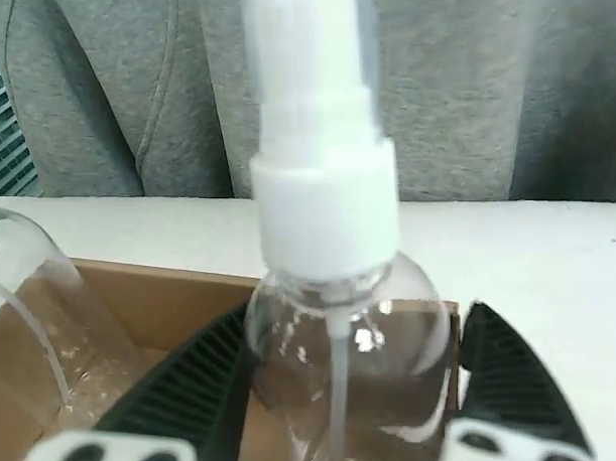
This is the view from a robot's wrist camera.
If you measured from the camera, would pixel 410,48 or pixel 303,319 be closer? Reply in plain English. Of pixel 303,319 and pixel 410,48, the one nearer the lens is pixel 303,319.
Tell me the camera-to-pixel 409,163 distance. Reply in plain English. The estimated depth of pixel 409,163 from the camera is 0.278 meters.
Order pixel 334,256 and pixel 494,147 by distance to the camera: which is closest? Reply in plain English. Of pixel 334,256 and pixel 494,147, the camera is closer to pixel 334,256.
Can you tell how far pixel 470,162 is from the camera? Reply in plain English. Pixel 470,162 lies at roughly 0.277 meters from the camera.
